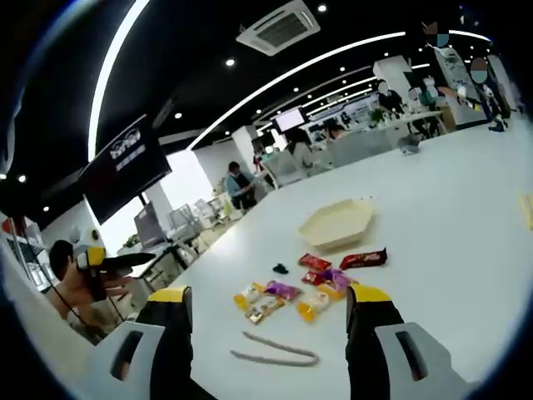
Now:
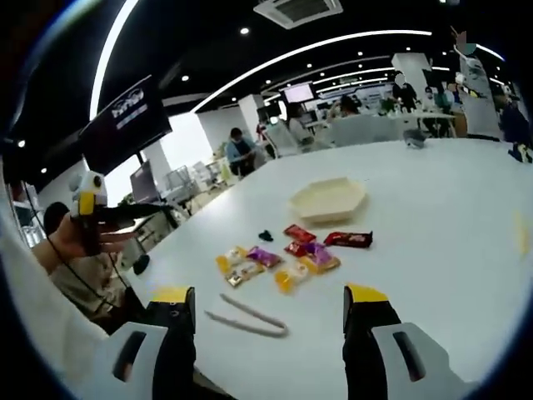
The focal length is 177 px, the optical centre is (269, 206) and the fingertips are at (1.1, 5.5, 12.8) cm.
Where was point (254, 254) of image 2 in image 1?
[272, 289]
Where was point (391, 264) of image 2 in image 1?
[408, 277]
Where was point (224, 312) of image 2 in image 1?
[249, 349]
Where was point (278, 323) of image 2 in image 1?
[306, 352]
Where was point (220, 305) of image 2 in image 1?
[244, 343]
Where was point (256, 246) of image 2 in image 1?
[273, 280]
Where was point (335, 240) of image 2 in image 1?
[350, 263]
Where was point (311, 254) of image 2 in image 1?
[329, 281]
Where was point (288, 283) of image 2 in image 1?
[311, 313]
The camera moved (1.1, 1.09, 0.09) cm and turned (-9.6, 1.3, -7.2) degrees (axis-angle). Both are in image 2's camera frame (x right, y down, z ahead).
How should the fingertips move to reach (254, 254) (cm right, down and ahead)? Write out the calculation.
Match in image 1: (272, 289)
Lens distortion: small
Corrected for the turn = (272, 289) rotated by (9.6, -1.3, 7.2) degrees = (260, 255)
Shift in x = 260 - 254 = 6 px, too small to triangulate
Estimated depth ≈ 34.9 cm
Right of the camera ≈ -3.1 cm
Down from the camera ≈ 9.7 cm
From the fingertips = (right, down, depth) - fingertips = (-3.1, 9.7, 34.9) - (1.1, 5.5, 12.8) = (-4.2, 4.2, 22.1) cm
Is that point where the fingertips would close? no
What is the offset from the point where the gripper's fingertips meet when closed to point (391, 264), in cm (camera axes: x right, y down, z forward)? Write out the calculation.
Match in image 1: (408, 277)
Lens distortion: too large to triangulate
Estimated depth ≈ 21.9 cm
Right of the camera ≈ 19.0 cm
Down from the camera ≈ 9.1 cm
From the fingertips = (right, down, depth) - fingertips = (19.0, 9.1, 21.9) - (1.1, 5.5, 12.8) = (17.9, 3.6, 9.1) cm
Is that point where the fingertips would close? no
